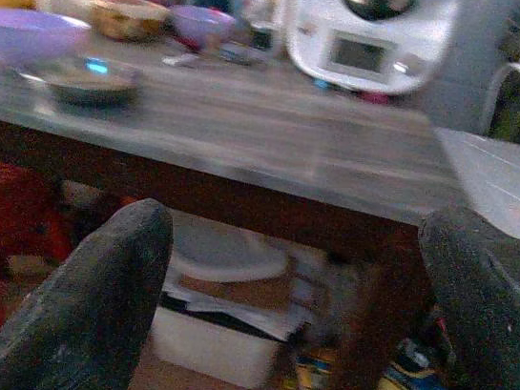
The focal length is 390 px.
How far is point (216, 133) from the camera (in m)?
0.427
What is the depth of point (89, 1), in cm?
65.3
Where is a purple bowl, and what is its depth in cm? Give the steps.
Pixel: (196, 22)
Endpoints: (173, 19), (230, 35)
Size in the image = √((230 − 173)² + (35 − 19)²) = 59 px
True size ≈ 11.9 cm
Depth = focal length × true size ÷ size in the image = 390 × 11.9 ÷ 59 = 78.7 cm
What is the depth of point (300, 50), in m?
0.682
